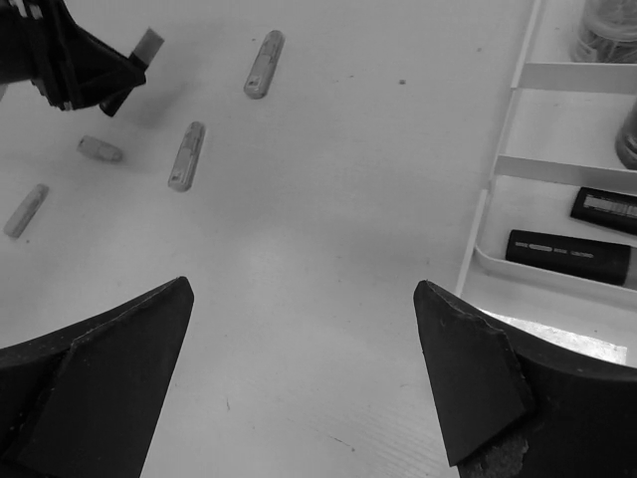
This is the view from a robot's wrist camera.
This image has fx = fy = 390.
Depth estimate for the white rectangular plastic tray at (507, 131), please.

30.3 centimeters

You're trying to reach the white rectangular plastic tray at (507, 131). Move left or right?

right

